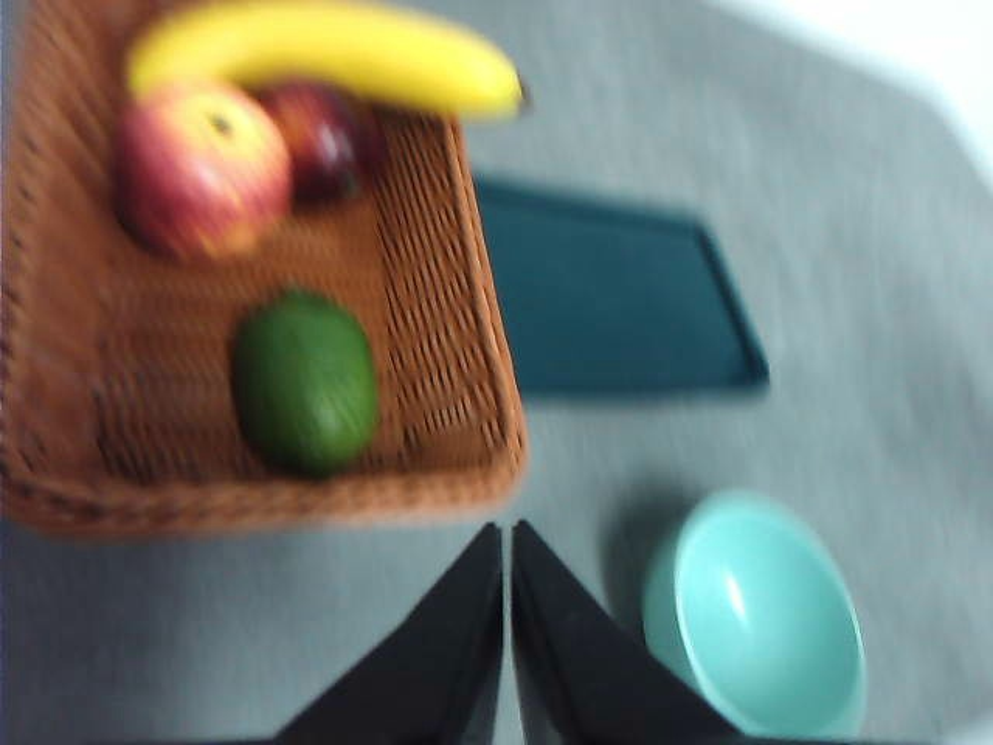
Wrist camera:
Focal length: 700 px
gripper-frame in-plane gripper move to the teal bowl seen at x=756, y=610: Right 13.9 cm / down 19.4 cm
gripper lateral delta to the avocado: Left 7.9 cm
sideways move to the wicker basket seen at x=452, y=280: Left 2.9 cm
